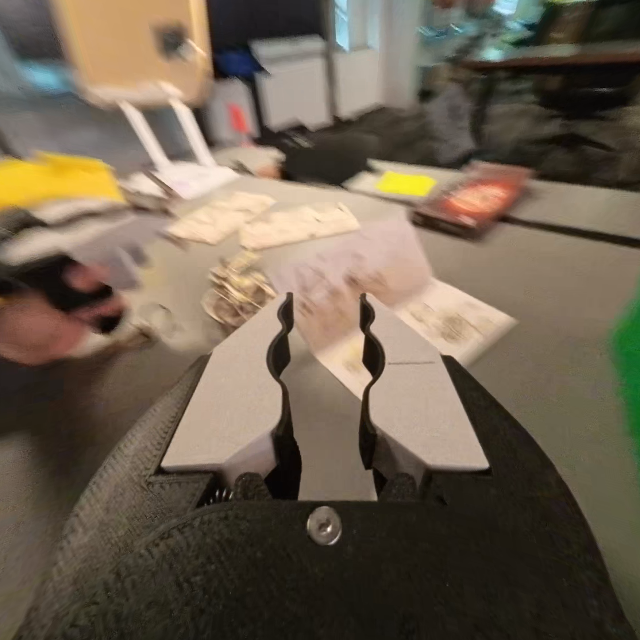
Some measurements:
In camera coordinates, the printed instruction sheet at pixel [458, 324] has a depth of 267 mm.
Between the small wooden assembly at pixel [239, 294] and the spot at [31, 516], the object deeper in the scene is the small wooden assembly at pixel [239, 294].
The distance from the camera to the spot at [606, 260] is 312 mm.
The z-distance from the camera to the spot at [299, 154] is 688 mm.
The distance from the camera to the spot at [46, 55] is 1083 mm.
